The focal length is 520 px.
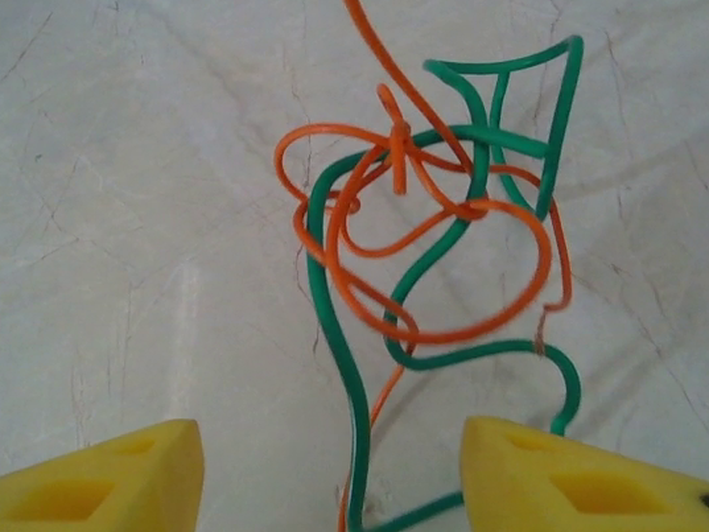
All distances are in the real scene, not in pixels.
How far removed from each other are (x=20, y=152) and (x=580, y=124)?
186 millimetres

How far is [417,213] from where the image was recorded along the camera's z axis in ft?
0.49

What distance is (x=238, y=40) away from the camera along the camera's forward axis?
0.603ft

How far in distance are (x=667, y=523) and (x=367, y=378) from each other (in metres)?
0.08

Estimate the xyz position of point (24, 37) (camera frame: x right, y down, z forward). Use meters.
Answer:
(-0.133, -0.092, 0.197)

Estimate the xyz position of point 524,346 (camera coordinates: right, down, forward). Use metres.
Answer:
(0.042, 0.020, 0.132)

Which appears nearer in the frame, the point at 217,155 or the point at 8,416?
the point at 8,416

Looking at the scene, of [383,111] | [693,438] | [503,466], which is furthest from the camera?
[383,111]

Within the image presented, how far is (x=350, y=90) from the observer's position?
170 millimetres

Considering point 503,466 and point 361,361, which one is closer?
point 503,466

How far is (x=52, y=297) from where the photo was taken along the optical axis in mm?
152

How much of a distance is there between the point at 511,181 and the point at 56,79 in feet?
0.55

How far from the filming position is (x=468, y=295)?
14.0 centimetres

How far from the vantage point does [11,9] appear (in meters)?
0.20

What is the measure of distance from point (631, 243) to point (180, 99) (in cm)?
14.8

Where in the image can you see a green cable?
(503, 66)

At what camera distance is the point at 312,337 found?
0.460 feet

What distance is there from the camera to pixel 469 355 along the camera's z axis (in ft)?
0.43
